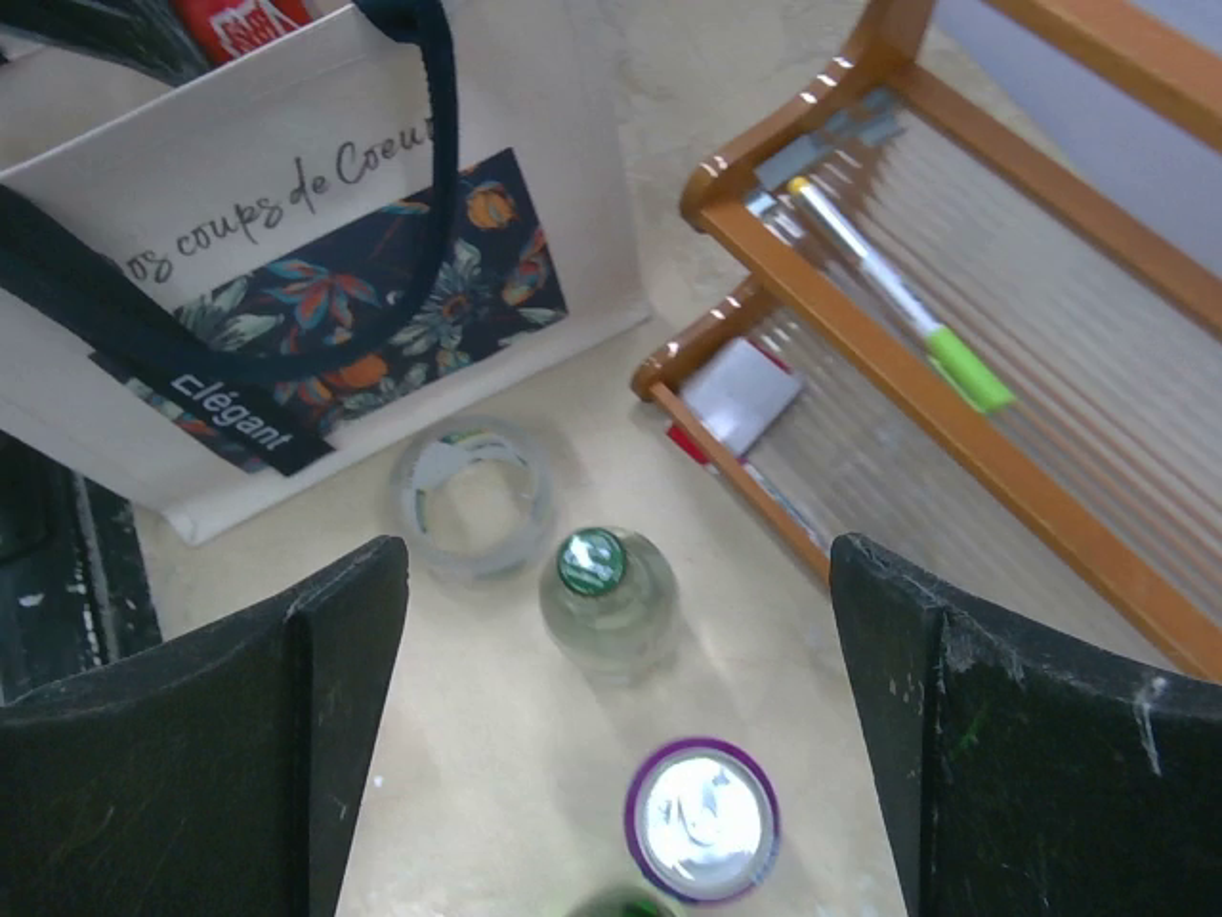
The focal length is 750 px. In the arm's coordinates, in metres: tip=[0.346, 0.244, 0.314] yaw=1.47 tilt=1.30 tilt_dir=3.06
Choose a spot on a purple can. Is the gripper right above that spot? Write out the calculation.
Purple can: pixel (701, 816)
Going straight down, the gripper lands at: (659, 705)
Gap right in the picture: about 0.020 m
Gap up in the picture: about -0.055 m
Picture right, in the arm's axes = (cos(yaw), sin(yaw)) = (cos(1.47), sin(1.47)) = (0.101, 0.995)
Picture up, in the arm's axes = (-sin(yaw), cos(yaw)) = (-0.995, 0.101)
Move = gap right * picture right + gap up * picture up = 0.020 * (0.101, 0.995) + (-0.055) * (-0.995, 0.101) = (0.057, 0.014) m
Goal = tip + move = (0.346, 0.244) + (0.057, 0.014) = (0.403, 0.258) m
Distance to move = sqrt(0.057^2 + 0.014^2) = 0.059 m
Lined up (within 0.02 m)? 0.059 >= 0.02, so no
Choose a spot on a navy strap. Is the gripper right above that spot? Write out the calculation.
Navy strap: pixel (48, 268)
Going straight down, the gripper lands at: (659, 705)
Gap right in the picture: about -0.200 m
Gap up in the picture: about 0.120 m
Picture right, in the arm's axes = (cos(yaw), sin(yaw)) = (cos(1.47), sin(1.47)) = (0.101, 0.995)
Picture up, in the arm's axes = (-sin(yaw), cos(yaw)) = (-0.995, 0.101)
Move = gap right * picture right + gap up * picture up = -0.200 * (0.101, 0.995) + 0.120 * (-0.995, 0.101) = (-0.140, -0.187) m
Goal = tip + move = (0.346, 0.244) + (-0.140, -0.187) = (0.206, 0.057) m
Distance to move = sqrt((-0.140)^2 + (-0.187)^2) = 0.234 m
Lined up (within 0.02 m)? 0.234 >= 0.02, so no
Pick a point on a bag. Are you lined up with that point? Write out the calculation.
Bag: pixel (316, 281)
Going straight down, the gripper lands at: (659, 705)
Gap right in the picture: about -0.137 m
Gap up in the picture: about 0.155 m
Picture right, in the arm's axes = (cos(yaw), sin(yaw)) = (cos(1.47), sin(1.47)) = (0.101, 0.995)
Picture up, in the arm's axes = (-sin(yaw), cos(yaw)) = (-0.995, 0.101)
Move = gap right * picture right + gap up * picture up = -0.137 * (0.101, 0.995) + 0.155 * (-0.995, 0.101) = (-0.168, -0.121) m
Goal = tip + move = (0.346, 0.244) + (-0.168, -0.121) = (0.178, 0.123) m
Distance to move = sqrt((-0.168)^2 + (-0.121)^2) = 0.207 m
Lined up (within 0.02 m)? 0.207 >= 0.02, so no
